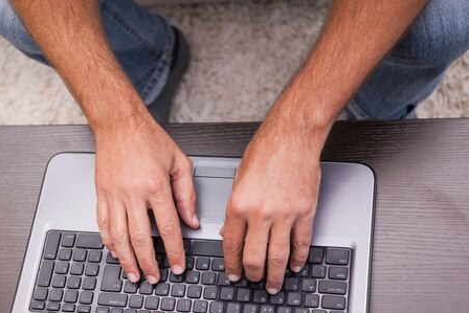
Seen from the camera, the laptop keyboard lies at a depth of 101.7 cm.
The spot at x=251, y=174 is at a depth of 100.5 cm.
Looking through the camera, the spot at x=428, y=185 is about 101.8 cm away.
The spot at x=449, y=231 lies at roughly 99.5 cm from the camera.
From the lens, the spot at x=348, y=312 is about 97.1 cm away.
